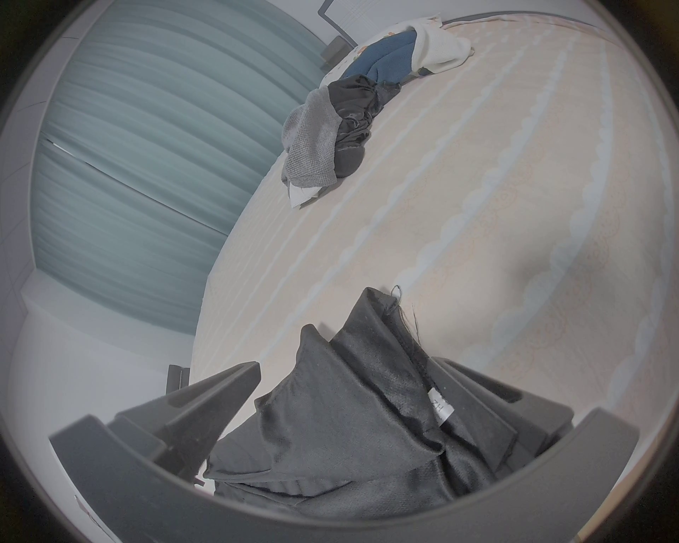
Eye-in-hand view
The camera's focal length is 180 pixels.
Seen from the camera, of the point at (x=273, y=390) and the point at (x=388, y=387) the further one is the point at (x=273, y=390).
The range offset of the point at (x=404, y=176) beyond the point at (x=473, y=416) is 5 inches.
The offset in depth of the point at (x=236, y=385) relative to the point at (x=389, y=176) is -5 inches.
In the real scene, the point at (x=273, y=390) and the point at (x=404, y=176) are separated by 11 inches, point to point.
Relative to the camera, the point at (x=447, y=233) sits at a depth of 5 inches.
